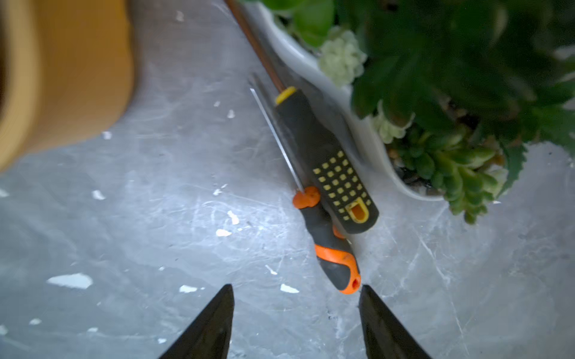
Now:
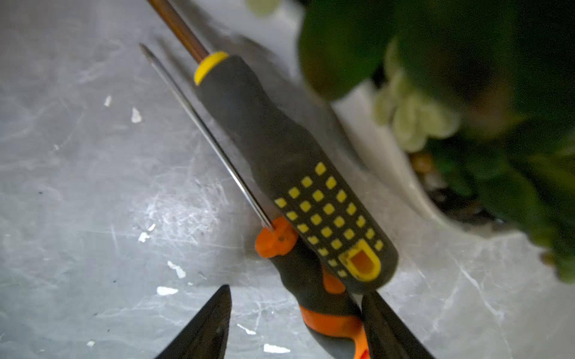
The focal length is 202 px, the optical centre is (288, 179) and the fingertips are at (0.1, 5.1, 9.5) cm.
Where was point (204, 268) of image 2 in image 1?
[251, 219]
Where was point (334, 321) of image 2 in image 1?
[338, 253]
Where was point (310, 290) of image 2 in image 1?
[325, 231]
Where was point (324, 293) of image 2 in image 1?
[333, 235]
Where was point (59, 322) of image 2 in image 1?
[145, 248]
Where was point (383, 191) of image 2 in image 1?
[372, 178]
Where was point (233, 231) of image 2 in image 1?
[275, 194]
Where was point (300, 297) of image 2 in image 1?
[318, 235]
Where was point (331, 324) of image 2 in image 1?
[336, 255]
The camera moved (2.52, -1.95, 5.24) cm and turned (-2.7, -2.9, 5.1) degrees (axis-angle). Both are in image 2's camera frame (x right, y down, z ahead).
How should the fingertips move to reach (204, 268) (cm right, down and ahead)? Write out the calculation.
Same point in image 1: (251, 219)
Lens distortion: small
Without the rotation = (251, 219) rotated by (2.7, 2.9, -5.1) degrees = (265, 212)
Parallax in x = 265 − 204 = 61 px
Pixels from centre = 265 − 288 = -23 px
Depth = (focal length × move right − pixels from centre × move ahead) ÷ parallax = (202 × 2.52 − (-23) × 5.24) ÷ 61 = (509.04 − (-120.52)) ÷ 61 = 629.56 ÷ 61 = 10.3 cm
Right of the camera ≈ -4.3 cm
Down from the camera ≈ 4.3 cm
From the fingertips = (right, down, depth) − fingertips = (-4.3, 4.3, 10.3) − (0.1, 5.1, 9.5) = (-4.4, -0.8, 0.8) cm
Between the fingers? maybe
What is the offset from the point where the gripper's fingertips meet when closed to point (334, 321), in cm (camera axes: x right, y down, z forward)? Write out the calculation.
Same point in image 1: (338, 253)
Lens distortion: small
Without the rotation = (338, 253) rotated by (2.7, 2.9, -5.1) degrees = (354, 238)
Parallax in y = 238 − 321 = -83 px
Pixels from centre = 238 − 179 = 59 px
Depth = (focal length × move down − pixels from centre × move ahead) ÷ parallax = (202 × (-1.95) − 59 × 5.24) ÷ (-83) = (-393.9 − 309.16) ÷ (-83) = -703.06 ÷ (-83) = 8.5 cm
Right of the camera ≈ 1.9 cm
Down from the camera ≈ 5.6 cm
From the fingertips = (right, down, depth) − fingertips = (1.9, 5.6, 8.5) − (0.1, 5.1, 9.5) = (1.8, 0.5, -1.0) cm
Between the fingers? yes
